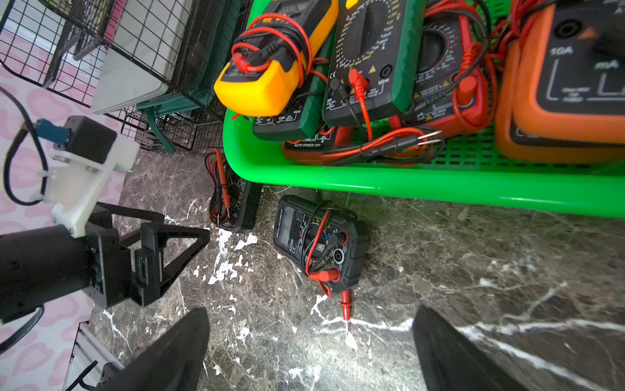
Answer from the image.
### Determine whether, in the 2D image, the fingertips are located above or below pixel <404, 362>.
In the 2D image, the fingertips are above pixel <404, 362>.

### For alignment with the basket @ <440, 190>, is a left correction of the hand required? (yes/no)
no

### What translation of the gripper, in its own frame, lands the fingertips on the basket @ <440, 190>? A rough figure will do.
Measured from the fingertips in gripper coordinates, the basket @ <440, 190> lies 8cm right, 3cm up and 5cm forward.

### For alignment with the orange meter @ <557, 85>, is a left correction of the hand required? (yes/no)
no

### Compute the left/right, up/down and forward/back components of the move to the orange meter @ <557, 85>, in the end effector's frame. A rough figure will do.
It's 12cm right, 9cm up and 6cm forward.

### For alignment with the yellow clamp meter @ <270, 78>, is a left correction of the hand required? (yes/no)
yes

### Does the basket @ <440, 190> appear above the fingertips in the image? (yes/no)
Yes.

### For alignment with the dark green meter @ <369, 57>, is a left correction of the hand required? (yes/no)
no

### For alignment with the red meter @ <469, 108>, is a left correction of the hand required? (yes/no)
no

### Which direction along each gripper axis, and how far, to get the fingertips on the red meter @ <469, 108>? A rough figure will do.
It's 12cm right, 7cm up and 12cm forward in the gripper's frame.

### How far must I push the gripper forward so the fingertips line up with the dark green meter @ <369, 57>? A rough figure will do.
About 14cm along the axis.

